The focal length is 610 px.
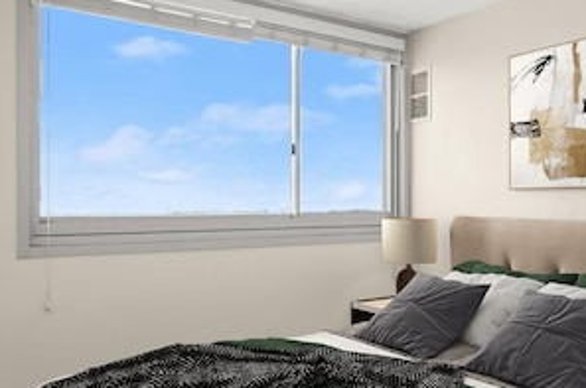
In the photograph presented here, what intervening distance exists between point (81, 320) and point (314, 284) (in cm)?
149

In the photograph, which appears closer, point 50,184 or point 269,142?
point 50,184

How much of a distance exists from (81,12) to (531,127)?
2.66 meters

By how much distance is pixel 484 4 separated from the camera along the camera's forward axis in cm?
393

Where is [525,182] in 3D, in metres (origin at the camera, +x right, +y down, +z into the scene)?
(1.43, -0.07, 3.63)

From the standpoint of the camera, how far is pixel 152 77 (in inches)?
149

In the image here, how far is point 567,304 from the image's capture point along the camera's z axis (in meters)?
2.42

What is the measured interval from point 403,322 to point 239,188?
1615 millimetres

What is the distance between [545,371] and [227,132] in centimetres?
251

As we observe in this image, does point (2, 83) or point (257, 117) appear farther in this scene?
point (257, 117)

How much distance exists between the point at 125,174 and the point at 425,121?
212cm

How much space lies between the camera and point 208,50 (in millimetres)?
3961

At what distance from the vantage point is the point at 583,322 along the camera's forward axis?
2.29 m

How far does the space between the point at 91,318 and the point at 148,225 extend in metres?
0.60

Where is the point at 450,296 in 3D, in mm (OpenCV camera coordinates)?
(766, 496, 2883)

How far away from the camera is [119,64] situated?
12.1ft

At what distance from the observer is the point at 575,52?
332 centimetres

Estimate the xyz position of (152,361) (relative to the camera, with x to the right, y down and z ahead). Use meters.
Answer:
(-0.54, 0.66, 2.46)

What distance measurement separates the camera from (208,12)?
12.5 ft

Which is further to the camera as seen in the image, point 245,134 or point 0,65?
point 245,134

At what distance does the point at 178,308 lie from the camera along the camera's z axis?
3.72 meters
